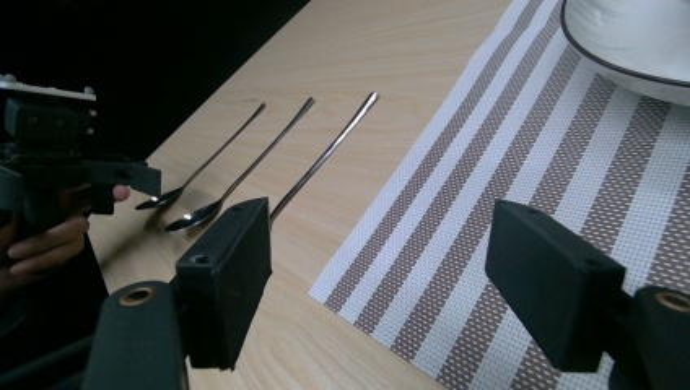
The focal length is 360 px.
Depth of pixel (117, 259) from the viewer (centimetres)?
36.1 centimetres
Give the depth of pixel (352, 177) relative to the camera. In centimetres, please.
23.6 centimetres
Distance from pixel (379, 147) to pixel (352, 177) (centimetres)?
2.9 centimetres
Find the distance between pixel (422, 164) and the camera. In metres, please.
0.207 metres
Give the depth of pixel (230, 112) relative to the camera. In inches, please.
19.1 inches
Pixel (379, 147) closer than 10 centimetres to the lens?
no
